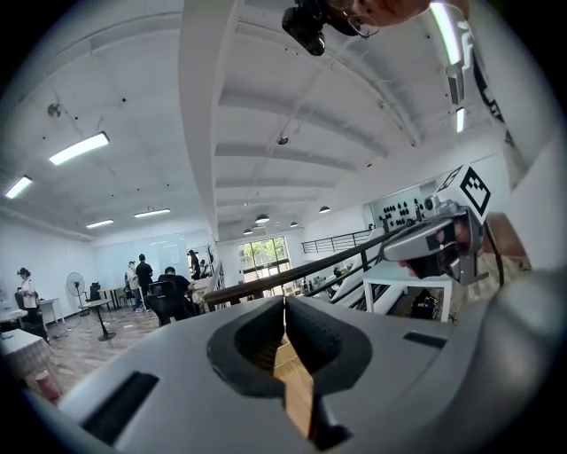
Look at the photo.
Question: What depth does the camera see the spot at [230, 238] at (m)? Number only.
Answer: 6.908

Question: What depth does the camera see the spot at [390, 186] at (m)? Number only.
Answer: 4.264

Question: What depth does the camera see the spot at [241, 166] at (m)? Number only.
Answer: 3.769

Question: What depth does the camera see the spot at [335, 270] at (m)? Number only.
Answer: 8.171

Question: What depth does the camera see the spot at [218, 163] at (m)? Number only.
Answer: 3.344

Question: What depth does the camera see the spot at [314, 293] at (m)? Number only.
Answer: 1.040

